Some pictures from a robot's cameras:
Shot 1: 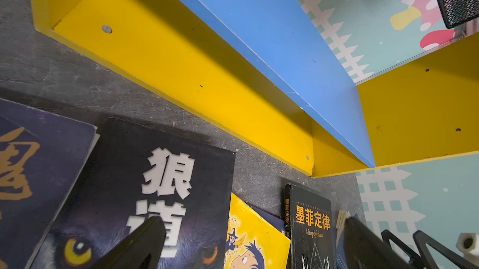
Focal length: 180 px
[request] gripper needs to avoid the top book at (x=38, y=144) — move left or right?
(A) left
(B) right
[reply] B
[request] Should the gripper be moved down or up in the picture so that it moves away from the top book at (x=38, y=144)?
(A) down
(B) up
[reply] A
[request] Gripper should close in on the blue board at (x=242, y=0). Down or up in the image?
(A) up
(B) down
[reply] A
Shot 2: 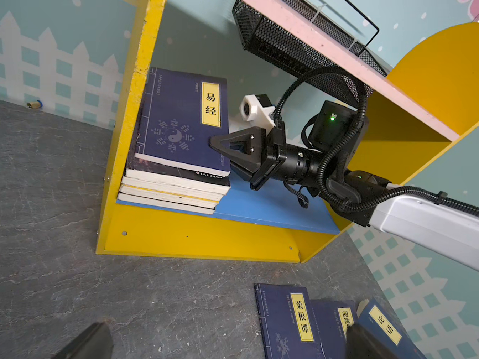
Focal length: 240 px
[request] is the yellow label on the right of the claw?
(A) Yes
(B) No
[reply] B
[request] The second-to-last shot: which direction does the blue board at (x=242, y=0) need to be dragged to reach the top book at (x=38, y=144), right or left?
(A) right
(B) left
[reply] B
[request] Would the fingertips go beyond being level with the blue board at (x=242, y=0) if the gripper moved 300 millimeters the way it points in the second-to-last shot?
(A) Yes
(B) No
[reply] A
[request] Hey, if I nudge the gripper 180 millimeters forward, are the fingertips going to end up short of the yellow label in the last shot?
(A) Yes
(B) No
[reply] A
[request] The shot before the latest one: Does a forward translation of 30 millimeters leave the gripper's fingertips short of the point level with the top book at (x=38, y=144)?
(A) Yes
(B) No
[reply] A
